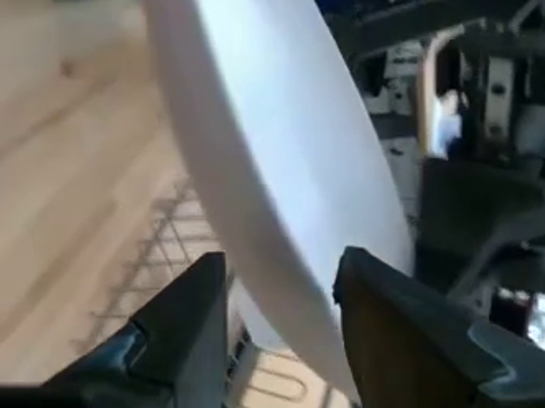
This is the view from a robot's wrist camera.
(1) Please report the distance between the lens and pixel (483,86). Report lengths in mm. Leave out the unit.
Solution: 245
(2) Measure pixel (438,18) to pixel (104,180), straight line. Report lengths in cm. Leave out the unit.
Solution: 36.3
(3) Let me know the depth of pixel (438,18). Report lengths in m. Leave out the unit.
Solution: 0.543
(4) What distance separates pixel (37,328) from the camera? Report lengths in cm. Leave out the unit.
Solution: 39.3
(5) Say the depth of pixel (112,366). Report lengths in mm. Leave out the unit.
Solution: 60
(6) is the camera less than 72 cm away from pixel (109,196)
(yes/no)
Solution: Yes
